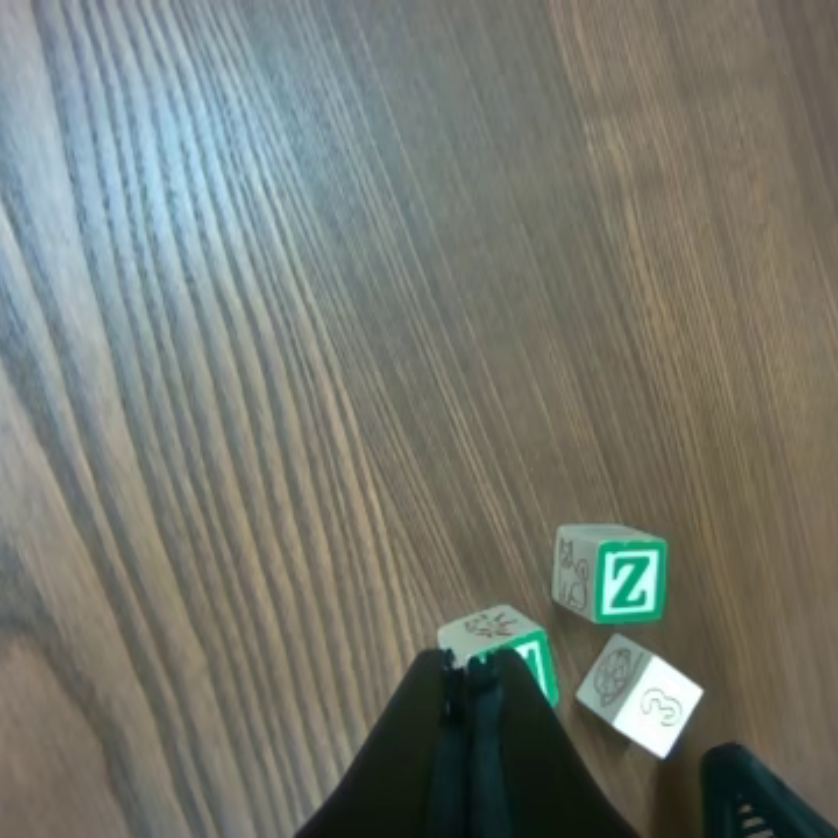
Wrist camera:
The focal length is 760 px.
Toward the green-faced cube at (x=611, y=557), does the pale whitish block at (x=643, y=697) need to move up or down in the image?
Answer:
Up
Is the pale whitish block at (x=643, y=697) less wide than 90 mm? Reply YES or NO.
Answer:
YES
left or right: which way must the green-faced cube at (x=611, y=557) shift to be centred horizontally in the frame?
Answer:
Left
